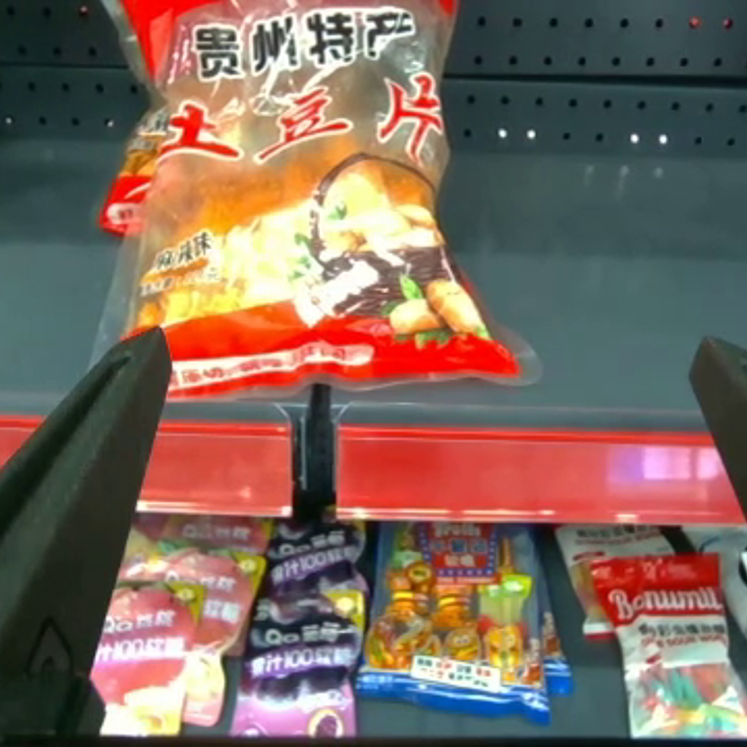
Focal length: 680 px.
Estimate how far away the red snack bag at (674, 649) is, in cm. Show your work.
Physical size: about 10.2 cm
Edges: (624, 662), (726, 636)
Size in the image = sqrt((726 - 624)^2 + (662 - 636)^2) = 105 px
Distance = focal length * physical size / size in the image = 680 * 10.2 / 105 = 66.1 cm
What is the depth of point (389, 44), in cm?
31.2
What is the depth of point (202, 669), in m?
0.615
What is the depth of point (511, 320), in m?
0.355
